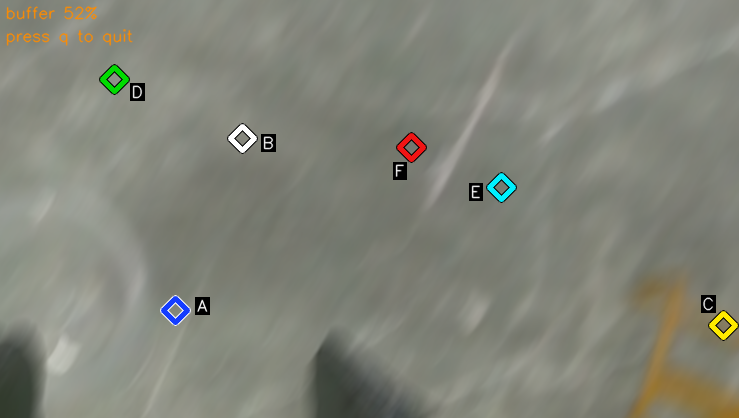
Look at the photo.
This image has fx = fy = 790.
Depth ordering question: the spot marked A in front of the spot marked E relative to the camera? yep
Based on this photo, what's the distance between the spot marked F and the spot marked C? approx. 19.5 centimetres
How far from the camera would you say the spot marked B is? approx. 42.6 centimetres
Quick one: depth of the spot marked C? approx. 47.3 centimetres
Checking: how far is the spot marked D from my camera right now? approx. 41.4 centimetres
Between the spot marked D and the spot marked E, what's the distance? approx. 21.9 centimetres
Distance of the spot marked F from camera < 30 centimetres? nope
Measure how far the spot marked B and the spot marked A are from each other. approx. 10.0 centimetres
